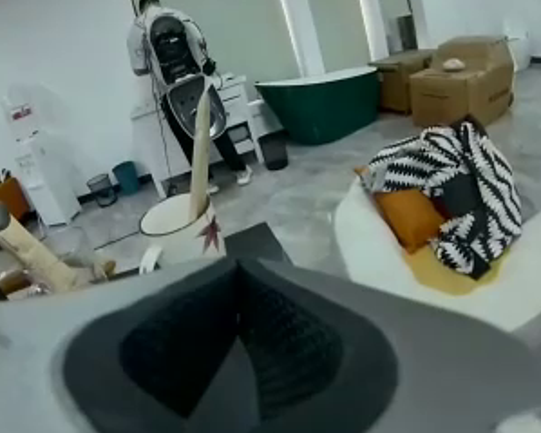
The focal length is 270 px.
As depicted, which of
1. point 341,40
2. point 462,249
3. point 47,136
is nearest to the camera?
point 462,249

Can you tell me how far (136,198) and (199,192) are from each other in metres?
2.517

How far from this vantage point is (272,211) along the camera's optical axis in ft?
5.980

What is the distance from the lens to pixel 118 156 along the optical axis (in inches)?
99.23

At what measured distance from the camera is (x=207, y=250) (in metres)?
0.276

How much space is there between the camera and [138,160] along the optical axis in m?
2.608

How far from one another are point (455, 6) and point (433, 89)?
2488 millimetres

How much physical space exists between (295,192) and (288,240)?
19.03 inches

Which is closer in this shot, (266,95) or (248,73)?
(266,95)

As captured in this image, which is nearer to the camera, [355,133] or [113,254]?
[113,254]

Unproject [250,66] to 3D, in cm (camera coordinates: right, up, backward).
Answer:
(-19.5, 157.9, -259.5)

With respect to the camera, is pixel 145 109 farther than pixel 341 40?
No

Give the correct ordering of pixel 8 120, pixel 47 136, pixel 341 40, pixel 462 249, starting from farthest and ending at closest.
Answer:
1. pixel 341 40
2. pixel 47 136
3. pixel 8 120
4. pixel 462 249

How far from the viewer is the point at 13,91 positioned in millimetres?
1667

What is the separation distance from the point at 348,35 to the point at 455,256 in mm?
2953

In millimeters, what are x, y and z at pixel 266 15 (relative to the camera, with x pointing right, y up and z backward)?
(2, 2107, -2379)

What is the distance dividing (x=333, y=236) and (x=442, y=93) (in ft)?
5.782

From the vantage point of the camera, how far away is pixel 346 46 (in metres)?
2.799

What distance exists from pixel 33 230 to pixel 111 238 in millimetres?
1159

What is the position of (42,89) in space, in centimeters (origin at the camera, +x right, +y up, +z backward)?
(-225.7, 108.9, -195.2)

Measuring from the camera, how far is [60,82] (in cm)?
198.3

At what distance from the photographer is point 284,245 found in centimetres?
152.5

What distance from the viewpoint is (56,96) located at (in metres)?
2.036
